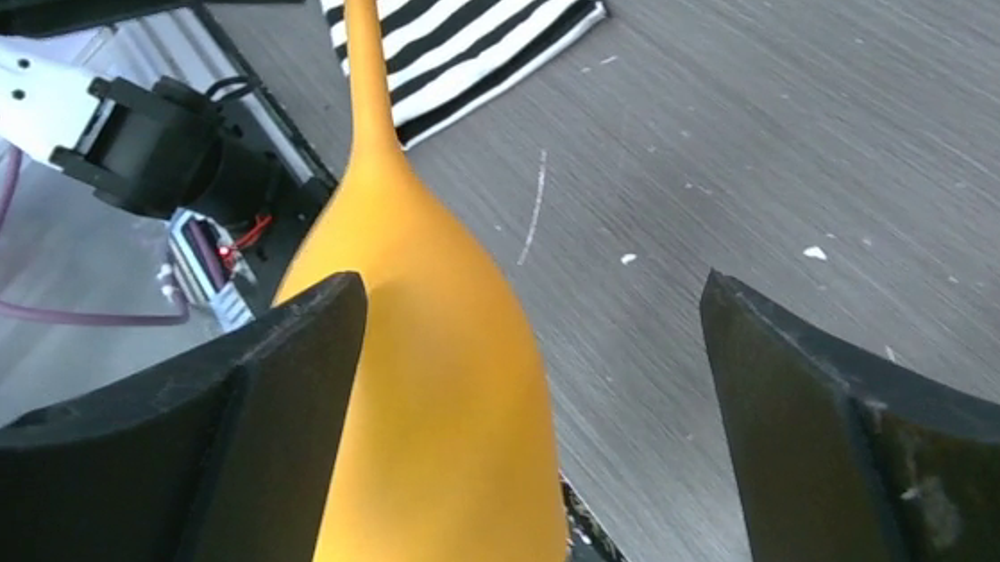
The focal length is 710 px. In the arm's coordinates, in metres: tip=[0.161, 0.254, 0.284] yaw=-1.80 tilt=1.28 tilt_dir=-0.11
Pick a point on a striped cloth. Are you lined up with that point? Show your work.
Striped cloth: pixel (473, 25)
Going straight down, the gripper lands at: (719, 406)
Offset right in the image ≈ -0.149 m
Offset up in the image ≈ 0.272 m
Image right, in the arm's axes = (cos(yaw), sin(yaw)) = (cos(-1.80), sin(-1.80)) = (-0.227, -0.974)
Image up, in the arm's axes = (-sin(yaw), cos(yaw)) = (0.974, -0.227)
Move = offset right × image right + offset up × image up = -0.149 × (-0.227, -0.974) + 0.272 × (0.974, -0.227) = (0.299, 0.083) m
Goal = tip + move = (0.161, 0.254) + (0.299, 0.083) = (0.460, 0.337) m
Length of the move = √(0.299² + 0.083²) = 0.310 m
Lined up (within 0.02 m)? 0.310 ≥ 0.02, so no
